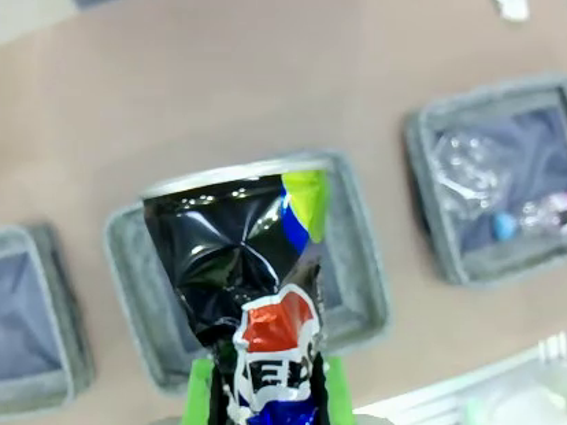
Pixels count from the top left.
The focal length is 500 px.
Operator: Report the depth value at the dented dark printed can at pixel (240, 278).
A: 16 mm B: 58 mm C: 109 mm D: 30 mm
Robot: C
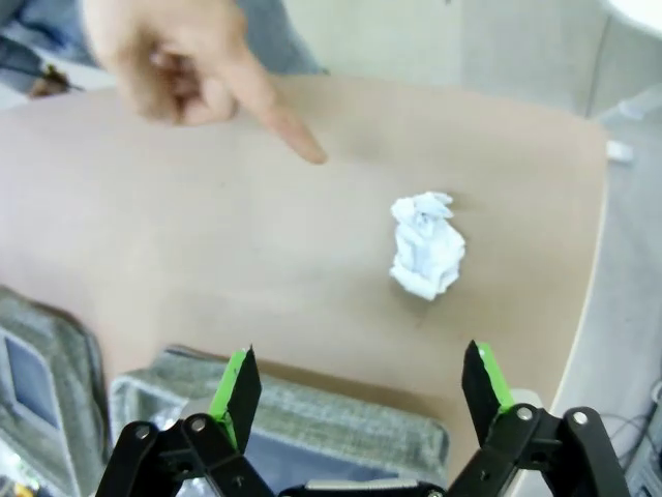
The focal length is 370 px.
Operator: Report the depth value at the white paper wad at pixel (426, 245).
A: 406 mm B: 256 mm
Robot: B
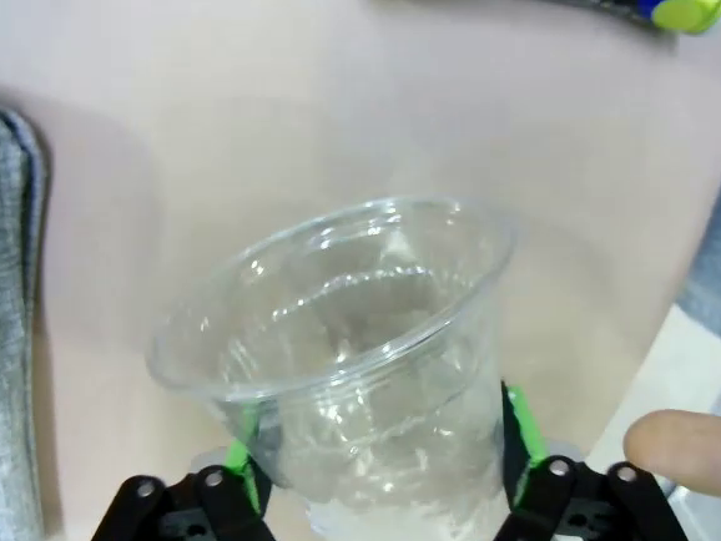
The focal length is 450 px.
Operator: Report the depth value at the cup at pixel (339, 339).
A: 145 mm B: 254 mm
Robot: A
